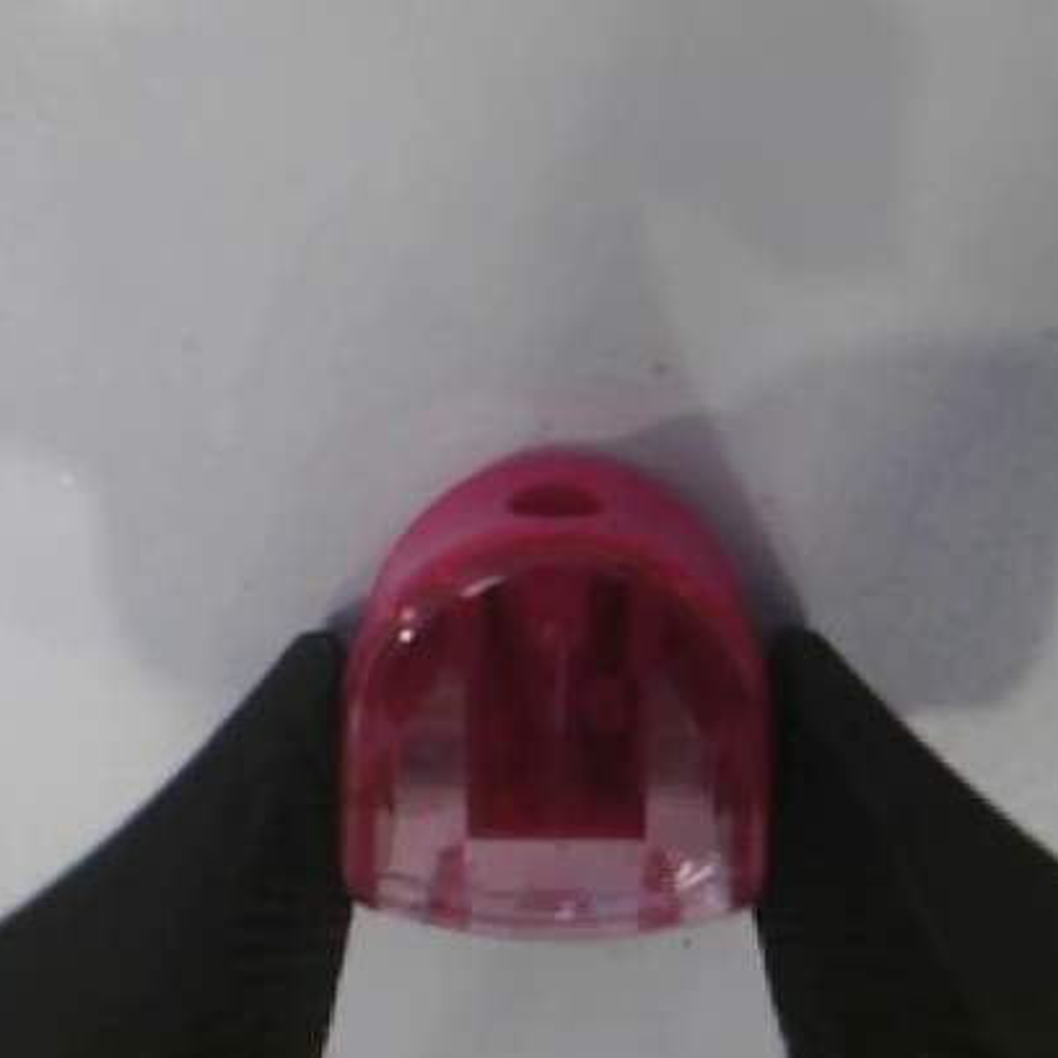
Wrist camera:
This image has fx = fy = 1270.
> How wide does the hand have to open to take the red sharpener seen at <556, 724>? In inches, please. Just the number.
1.3
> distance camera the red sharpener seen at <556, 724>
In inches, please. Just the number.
4.1
